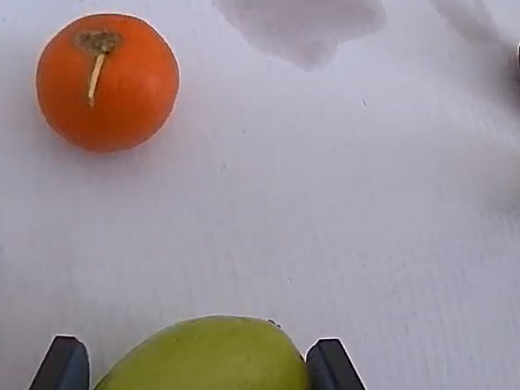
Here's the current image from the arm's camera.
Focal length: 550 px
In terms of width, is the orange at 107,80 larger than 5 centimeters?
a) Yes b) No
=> b
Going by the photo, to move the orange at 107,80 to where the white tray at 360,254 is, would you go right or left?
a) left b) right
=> b
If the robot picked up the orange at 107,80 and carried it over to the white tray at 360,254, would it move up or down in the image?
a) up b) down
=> b
